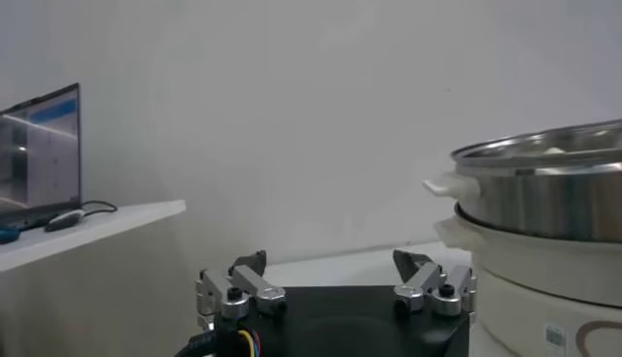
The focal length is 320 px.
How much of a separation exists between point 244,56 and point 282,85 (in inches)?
4.25

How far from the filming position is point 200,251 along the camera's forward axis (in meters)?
0.79

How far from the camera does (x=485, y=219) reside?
0.33 metres

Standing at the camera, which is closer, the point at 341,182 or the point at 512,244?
the point at 512,244

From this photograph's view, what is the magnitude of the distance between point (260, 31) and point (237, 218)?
43.2 centimetres

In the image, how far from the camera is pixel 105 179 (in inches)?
31.45

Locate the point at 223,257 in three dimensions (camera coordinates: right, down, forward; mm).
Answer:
(-225, 188, 789)

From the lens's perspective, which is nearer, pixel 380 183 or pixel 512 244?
pixel 512 244

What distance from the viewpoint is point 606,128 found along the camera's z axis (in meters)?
0.43

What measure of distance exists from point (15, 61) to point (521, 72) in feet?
3.86

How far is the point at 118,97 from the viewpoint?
0.77m

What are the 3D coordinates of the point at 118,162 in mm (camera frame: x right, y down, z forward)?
(-487, -47, 788)

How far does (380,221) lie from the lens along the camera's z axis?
2.394 feet

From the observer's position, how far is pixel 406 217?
28.41 inches

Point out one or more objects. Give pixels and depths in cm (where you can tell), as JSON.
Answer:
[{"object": "laptop", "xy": [40, 155], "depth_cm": 63.7}, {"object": "steamer", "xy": [549, 189], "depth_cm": 25.9}, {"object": "side table", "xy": [87, 224]}]

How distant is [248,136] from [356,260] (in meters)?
0.37

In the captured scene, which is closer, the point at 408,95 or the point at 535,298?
the point at 535,298

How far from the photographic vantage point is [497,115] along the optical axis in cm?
66.9
